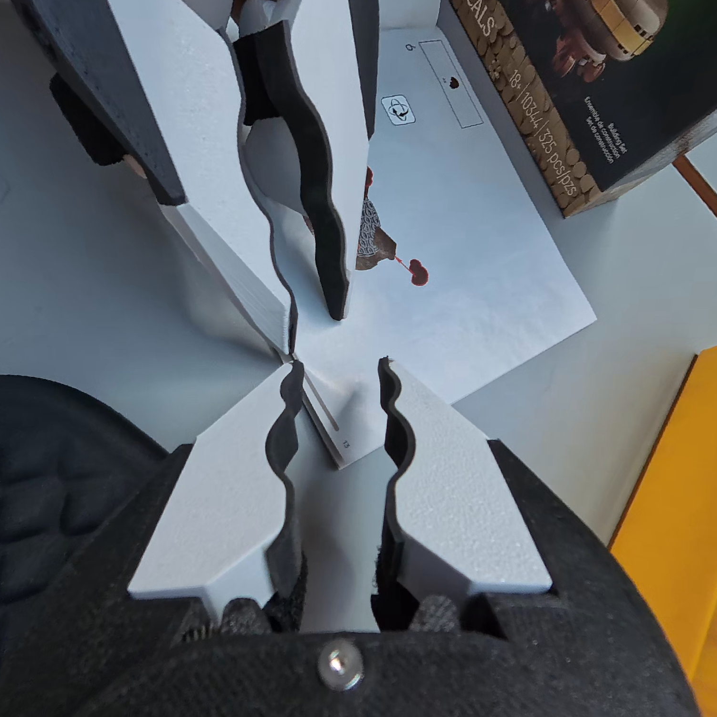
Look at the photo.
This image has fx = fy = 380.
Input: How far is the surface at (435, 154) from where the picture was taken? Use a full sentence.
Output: The surface at (435, 154) is at a depth of 0.220 metres.
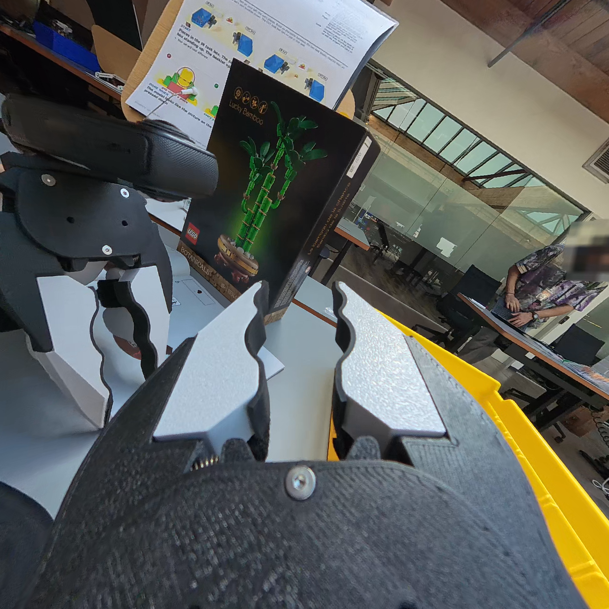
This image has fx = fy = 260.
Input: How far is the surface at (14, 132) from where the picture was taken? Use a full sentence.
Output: The surface at (14, 132) is at a depth of 0.127 metres.
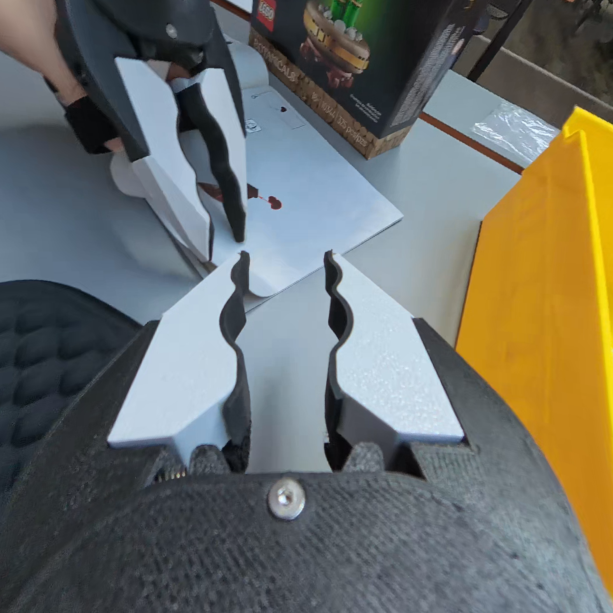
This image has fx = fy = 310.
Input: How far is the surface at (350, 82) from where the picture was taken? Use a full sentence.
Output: The surface at (350, 82) is at a depth of 0.258 metres.
